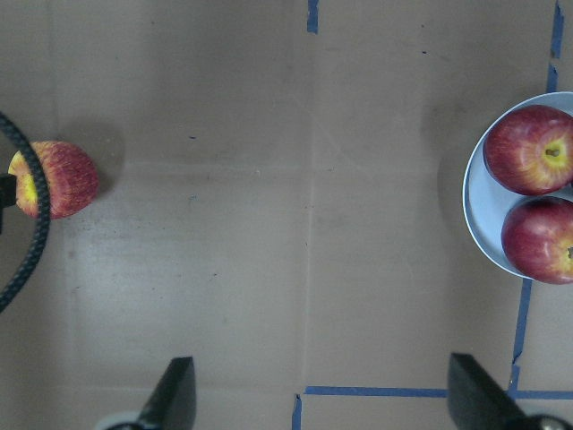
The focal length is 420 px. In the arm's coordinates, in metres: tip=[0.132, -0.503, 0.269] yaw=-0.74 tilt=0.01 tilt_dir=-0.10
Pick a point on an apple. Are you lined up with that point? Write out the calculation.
Apple: pixel (528, 148)
Going straight down, the gripper lands at: (299, 247)
Offset right in the image: about 0.190 m
Offset up in the image: about 0.092 m
Image right, in the arm's axes = (cos(yaw), sin(yaw)) = (cos(-0.74), sin(-0.74)) = (0.738, -0.674)
Image up, in the arm's axes = (-sin(yaw), cos(yaw)) = (0.674, 0.738)
Move = offset right * image right + offset up * image up = 0.190 * (0.738, -0.674) + 0.092 * (0.674, 0.738) = (0.202, -0.060) m
New position = tip + move = (0.132, -0.503) + (0.202, -0.060) = (0.334, -0.563) m
Distance to move = sqrt(0.202^2 + (-0.060)^2) = 0.211 m
Lined up (within 0.02 m)? 0.211 >= 0.02, so no
